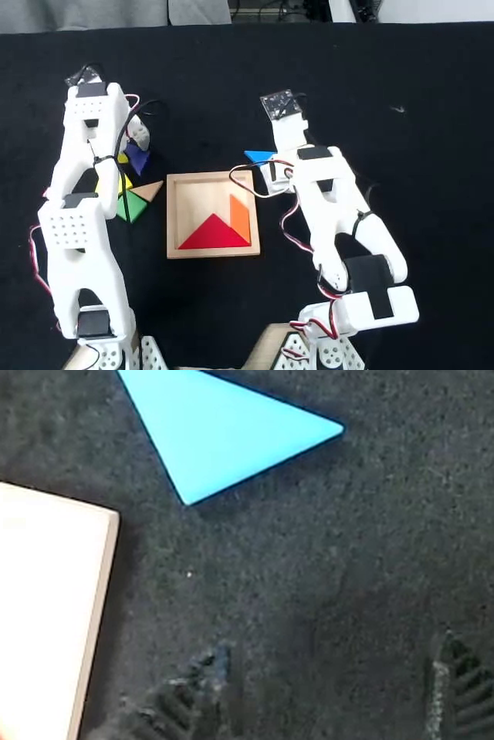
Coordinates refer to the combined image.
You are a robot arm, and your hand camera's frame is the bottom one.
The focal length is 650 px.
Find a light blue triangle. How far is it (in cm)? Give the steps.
Position in the image: (218, 420)
Edge pixels: (180, 498), (225, 380)
Span in pixels = √((225 − 180)² + (498 − 380)²) = 126 px
Real span ≈ 2.4 cm
Depth = focal length × real span ÷ span in pixels = 650 × 2.4 ÷ 126 = 12.4 cm
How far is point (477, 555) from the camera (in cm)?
13.9
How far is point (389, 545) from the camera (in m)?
0.138
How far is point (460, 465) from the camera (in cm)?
13.6
